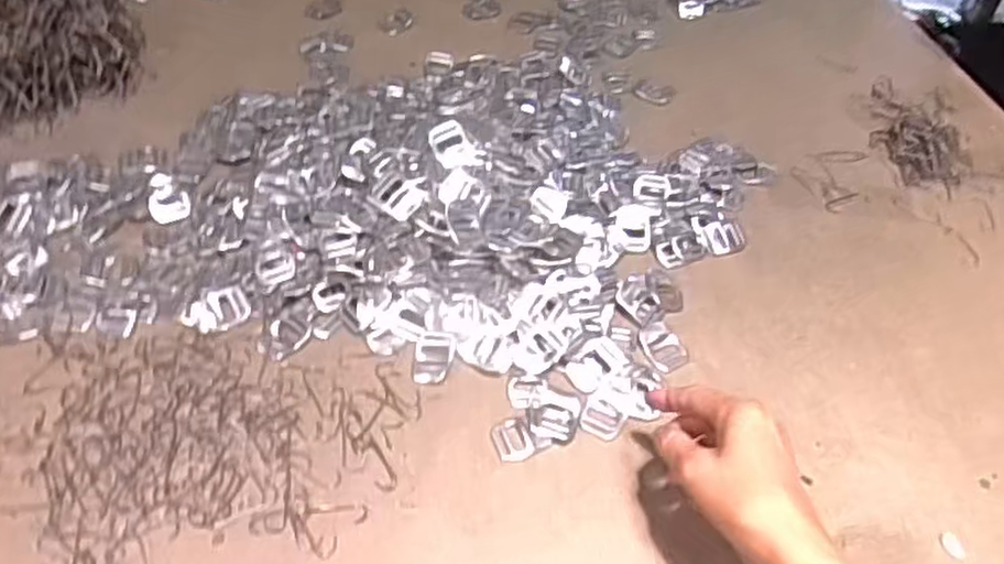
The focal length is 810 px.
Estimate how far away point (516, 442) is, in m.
0.537
